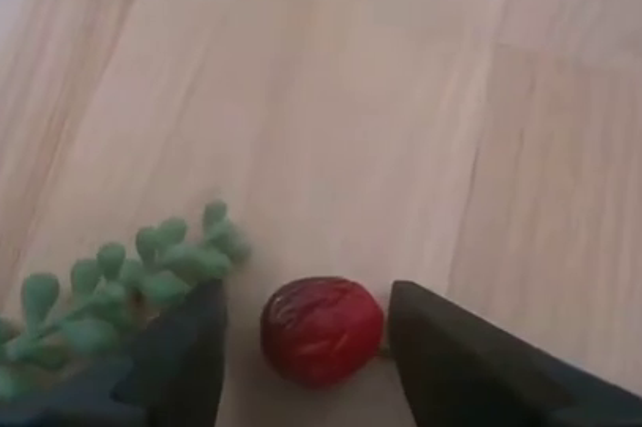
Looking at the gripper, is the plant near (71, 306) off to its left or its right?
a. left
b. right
a
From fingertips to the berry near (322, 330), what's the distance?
19 mm
